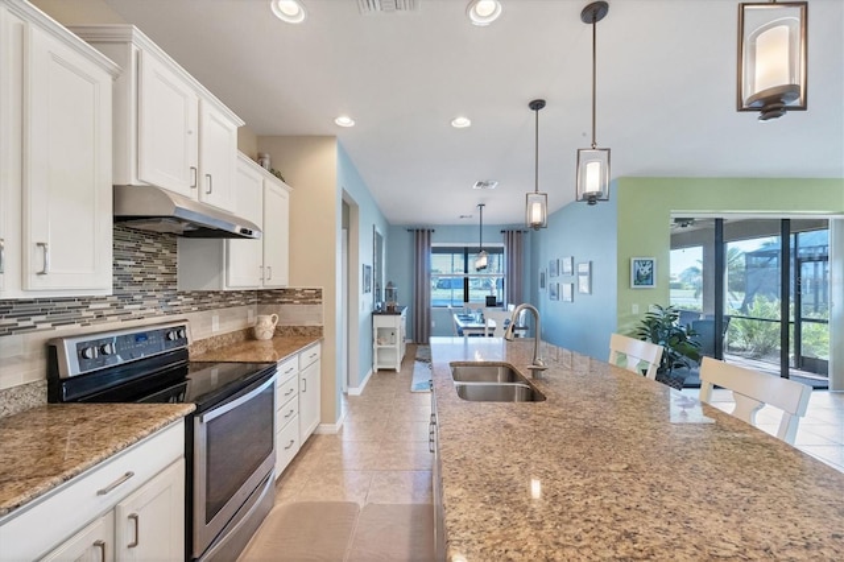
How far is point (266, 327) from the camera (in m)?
3.051
